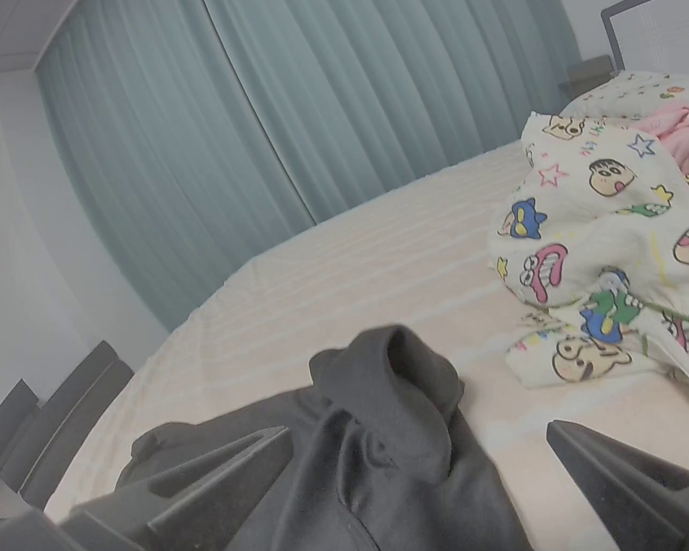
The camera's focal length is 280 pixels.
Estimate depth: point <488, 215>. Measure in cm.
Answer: About 41.1 cm.
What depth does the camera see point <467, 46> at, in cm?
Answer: Point <467, 46> sits about 105.2 cm away.
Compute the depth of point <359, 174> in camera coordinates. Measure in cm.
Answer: Point <359, 174> sits about 144.4 cm away.
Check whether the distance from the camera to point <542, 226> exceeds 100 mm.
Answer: Yes.
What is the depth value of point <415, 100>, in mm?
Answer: Point <415, 100> sits about 1226 mm away.
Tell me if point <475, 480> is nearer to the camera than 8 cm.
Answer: No.
